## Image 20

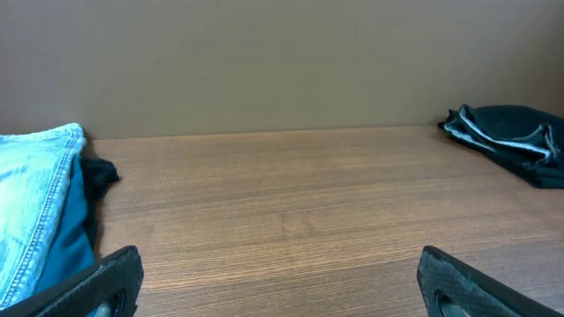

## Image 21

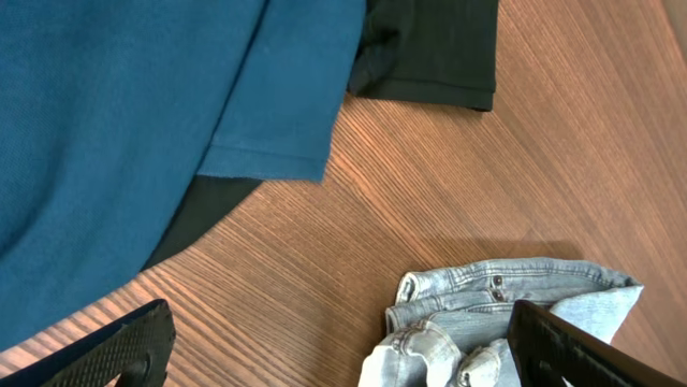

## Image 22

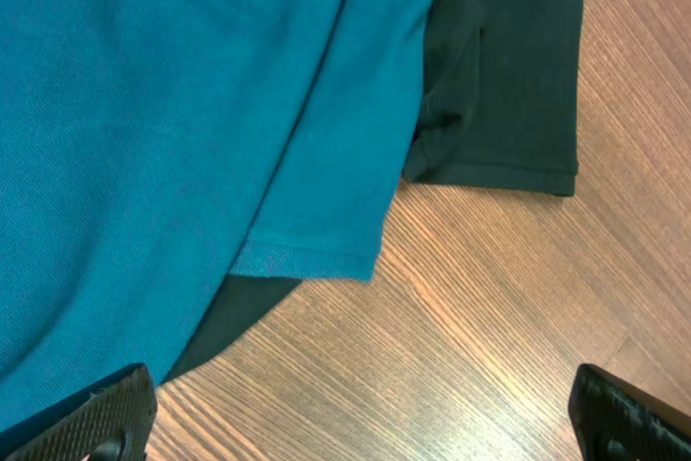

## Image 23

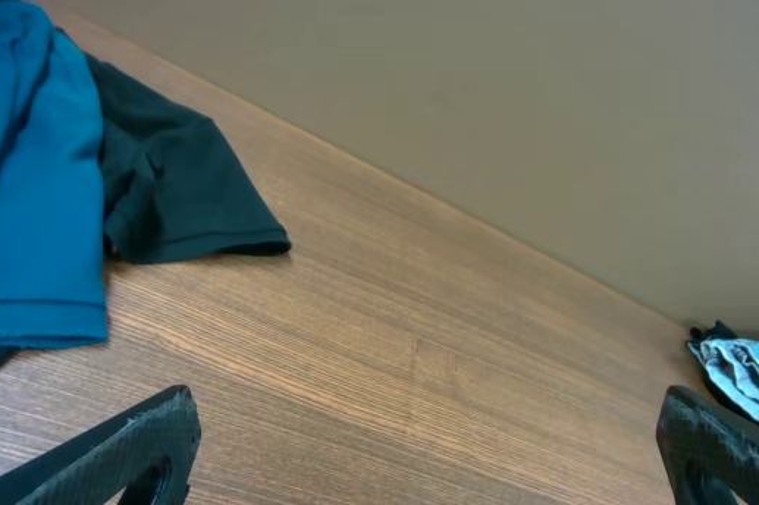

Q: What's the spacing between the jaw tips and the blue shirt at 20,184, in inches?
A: 12.0
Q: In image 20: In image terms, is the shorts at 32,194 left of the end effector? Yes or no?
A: Yes
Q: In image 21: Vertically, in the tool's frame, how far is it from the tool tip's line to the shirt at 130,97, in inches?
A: 1.6 up
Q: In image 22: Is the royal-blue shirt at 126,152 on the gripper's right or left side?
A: left
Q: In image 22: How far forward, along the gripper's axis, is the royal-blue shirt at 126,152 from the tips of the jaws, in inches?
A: 4.4
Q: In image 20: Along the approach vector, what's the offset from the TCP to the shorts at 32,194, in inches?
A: 7.9
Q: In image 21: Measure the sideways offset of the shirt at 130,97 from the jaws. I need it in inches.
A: 4.2 to the left
